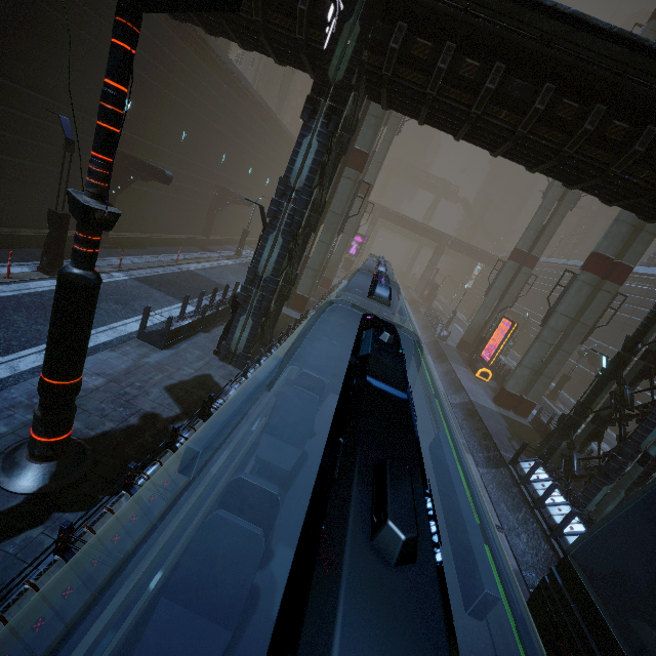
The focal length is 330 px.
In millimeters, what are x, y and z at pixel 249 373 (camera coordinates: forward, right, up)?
(10664, -2549, -1483)

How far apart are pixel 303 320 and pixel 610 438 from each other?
2502 centimetres

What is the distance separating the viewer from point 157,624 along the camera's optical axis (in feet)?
6.62

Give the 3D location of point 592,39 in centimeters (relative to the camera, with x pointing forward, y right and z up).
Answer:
(753, 608, 662)

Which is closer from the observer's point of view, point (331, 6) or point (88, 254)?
point (88, 254)

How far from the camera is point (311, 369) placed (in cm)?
602

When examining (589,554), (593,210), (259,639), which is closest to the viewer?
(259,639)

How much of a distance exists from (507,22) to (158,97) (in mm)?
19694

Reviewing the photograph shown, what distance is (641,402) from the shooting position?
25.6 meters

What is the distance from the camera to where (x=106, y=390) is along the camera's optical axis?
335 inches

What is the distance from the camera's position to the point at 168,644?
196cm

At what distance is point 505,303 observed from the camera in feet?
95.7

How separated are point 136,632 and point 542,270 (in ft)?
190

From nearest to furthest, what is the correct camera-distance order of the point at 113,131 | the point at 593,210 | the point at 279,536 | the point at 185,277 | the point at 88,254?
the point at 279,536, the point at 113,131, the point at 88,254, the point at 185,277, the point at 593,210

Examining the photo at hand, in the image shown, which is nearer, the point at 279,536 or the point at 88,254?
the point at 279,536

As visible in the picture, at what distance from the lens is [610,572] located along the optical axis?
20.8 ft

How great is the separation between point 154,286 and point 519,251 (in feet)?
91.2

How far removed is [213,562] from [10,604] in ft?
12.7

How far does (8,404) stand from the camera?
7.02 m

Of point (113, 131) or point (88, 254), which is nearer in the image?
point (113, 131)

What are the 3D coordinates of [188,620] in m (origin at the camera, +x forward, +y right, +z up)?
(2.09, -0.89, -1.87)

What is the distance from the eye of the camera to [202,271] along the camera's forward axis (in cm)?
2117

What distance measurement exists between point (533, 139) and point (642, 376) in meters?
9.81
